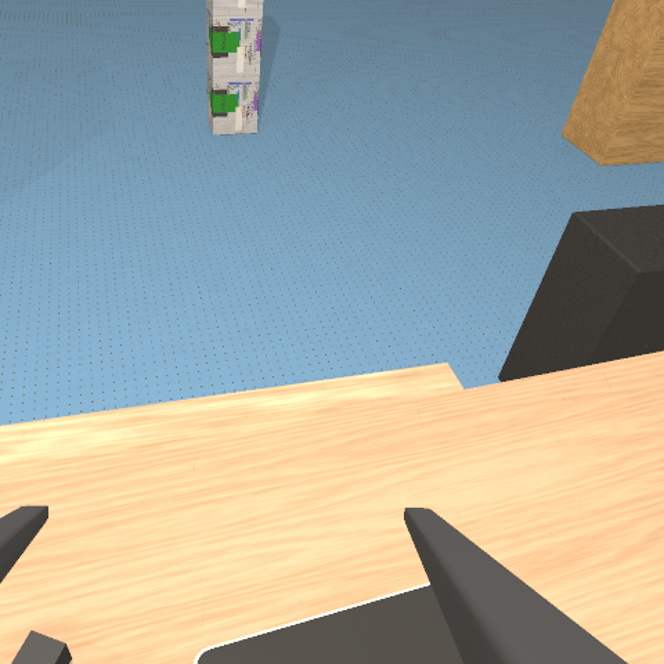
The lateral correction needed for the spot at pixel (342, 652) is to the right.
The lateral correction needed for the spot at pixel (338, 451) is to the right.
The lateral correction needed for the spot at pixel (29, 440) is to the left.
